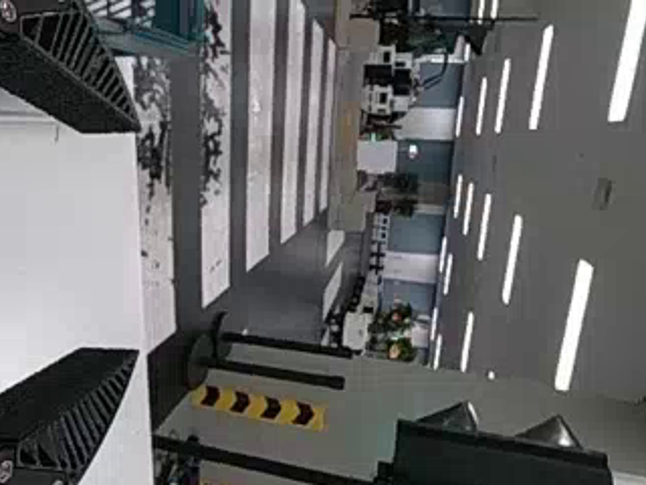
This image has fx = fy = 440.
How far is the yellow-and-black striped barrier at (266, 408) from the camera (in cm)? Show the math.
Real size ≈ 78.9 cm
Endpoints: (192, 395), (323, 419)
Apparent size = √((323 - 192)² + (419 - 395)²) = 133 px
Distance from the camera = focal length × real size / apparent size = 440 × 78.9 / 133 = 261.0 cm
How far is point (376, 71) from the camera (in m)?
8.572
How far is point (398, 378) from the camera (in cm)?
285.5
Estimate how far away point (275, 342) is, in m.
2.859
